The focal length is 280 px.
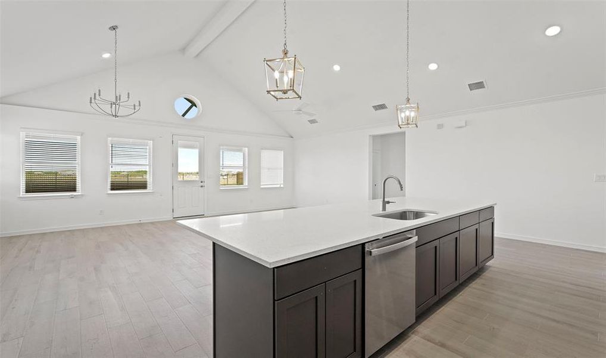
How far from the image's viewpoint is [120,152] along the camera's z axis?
6.59 metres

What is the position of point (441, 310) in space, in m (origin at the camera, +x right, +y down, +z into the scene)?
(1.22, 1.16, 2.48)

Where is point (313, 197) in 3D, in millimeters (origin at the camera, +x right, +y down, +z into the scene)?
(337, 605, 9398)

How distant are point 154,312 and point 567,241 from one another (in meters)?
6.17

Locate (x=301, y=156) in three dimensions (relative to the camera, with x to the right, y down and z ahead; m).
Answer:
(-0.04, -0.80, 9.80)

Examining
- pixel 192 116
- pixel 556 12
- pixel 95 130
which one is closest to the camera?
pixel 556 12

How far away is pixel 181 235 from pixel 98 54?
3534 mm

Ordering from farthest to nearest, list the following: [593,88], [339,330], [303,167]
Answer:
1. [303,167]
2. [593,88]
3. [339,330]

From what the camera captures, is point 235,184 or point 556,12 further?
point 235,184

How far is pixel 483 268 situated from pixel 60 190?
7.79 meters

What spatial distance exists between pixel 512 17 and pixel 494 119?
2.18 metres

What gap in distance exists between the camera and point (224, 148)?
8.34m

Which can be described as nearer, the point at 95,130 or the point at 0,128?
the point at 0,128

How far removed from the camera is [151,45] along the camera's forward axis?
221 inches

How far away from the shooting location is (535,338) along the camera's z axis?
207 cm

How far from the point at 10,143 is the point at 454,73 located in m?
8.44

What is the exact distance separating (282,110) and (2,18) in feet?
18.6

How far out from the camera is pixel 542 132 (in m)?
4.97

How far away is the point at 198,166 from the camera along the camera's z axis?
25.8 ft

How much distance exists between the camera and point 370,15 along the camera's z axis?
14.9ft

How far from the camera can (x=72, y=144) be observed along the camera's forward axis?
19.8ft

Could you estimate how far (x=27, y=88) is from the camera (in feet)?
17.6

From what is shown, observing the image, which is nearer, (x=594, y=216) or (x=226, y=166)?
(x=594, y=216)
